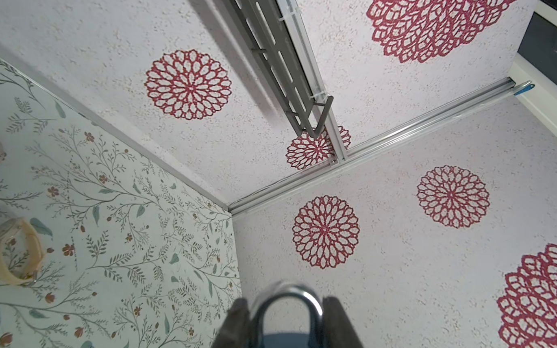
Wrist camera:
depth from camera for point (22, 85)
Answer in a sentence. The depth of point (22, 85) is 418 millimetres.
Using depth, how far is point (153, 37) from point (428, 255)? Answer in a sentence. Measured in 3D, the distance from point (153, 37) to point (428, 255) is 769 millimetres.
What's the depth to point (428, 255)? Answer in a sentence. The distance from the camera to point (428, 255) is 696 millimetres.
Camera-to-point (153, 37) range? Answer in a sentence. Point (153, 37) lies at roughly 481 millimetres from the camera.
Taking depth into account, what's the distance between point (17, 193) and point (354, 109)? Answer in a sentence. The distance from point (17, 193) to point (354, 109) is 677 millimetres.
Camera-to-point (412, 273) range? Answer in a sentence. The camera sees point (412, 273) at a depth of 698 millimetres.
